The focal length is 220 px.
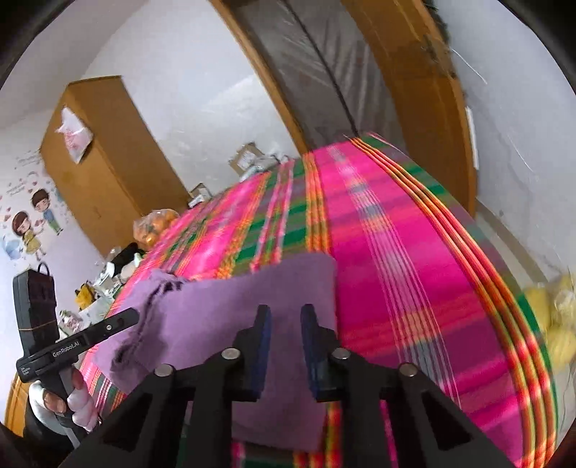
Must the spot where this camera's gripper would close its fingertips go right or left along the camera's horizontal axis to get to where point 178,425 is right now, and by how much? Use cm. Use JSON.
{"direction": "left", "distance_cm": 3.7}

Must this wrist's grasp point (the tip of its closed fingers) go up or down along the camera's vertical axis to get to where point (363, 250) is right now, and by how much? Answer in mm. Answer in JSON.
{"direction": "up", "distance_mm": 40}

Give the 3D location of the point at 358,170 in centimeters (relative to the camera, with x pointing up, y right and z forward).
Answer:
(16.1, 13.9, 39.5)

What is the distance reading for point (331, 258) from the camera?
216 mm

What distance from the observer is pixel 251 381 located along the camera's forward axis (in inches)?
2.64

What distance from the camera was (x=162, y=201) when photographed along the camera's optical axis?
1390 millimetres

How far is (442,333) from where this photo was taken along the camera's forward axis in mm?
121

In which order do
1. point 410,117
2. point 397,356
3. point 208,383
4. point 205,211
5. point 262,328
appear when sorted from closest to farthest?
point 208,383
point 262,328
point 397,356
point 205,211
point 410,117

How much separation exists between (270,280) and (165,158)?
1.773 metres

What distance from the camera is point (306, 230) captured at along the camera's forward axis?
30.8cm

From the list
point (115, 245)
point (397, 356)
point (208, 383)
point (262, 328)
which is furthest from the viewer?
point (115, 245)

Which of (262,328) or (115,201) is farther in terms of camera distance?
(115,201)

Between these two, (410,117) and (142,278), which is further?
(410,117)

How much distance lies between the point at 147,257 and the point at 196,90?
4.258 feet

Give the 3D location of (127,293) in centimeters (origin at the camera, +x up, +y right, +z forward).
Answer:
(-10.6, -42.0, 47.9)

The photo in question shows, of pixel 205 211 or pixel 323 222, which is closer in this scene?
pixel 323 222

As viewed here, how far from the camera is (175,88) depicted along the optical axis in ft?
3.775

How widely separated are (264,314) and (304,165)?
0.536m

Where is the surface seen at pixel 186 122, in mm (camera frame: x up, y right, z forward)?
(969, -733, 1323)

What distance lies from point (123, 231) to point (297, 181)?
1409 mm

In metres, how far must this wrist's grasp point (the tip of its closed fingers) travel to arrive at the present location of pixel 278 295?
0.071

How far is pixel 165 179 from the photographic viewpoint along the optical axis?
1455 mm

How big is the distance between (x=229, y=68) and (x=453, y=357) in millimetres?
1686

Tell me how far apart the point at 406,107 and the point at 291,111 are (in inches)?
31.05

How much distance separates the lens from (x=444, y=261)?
164mm

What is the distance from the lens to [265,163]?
4.213 feet

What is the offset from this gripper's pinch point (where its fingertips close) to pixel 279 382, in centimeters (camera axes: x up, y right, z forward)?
(-4.9, -0.6, 0.3)
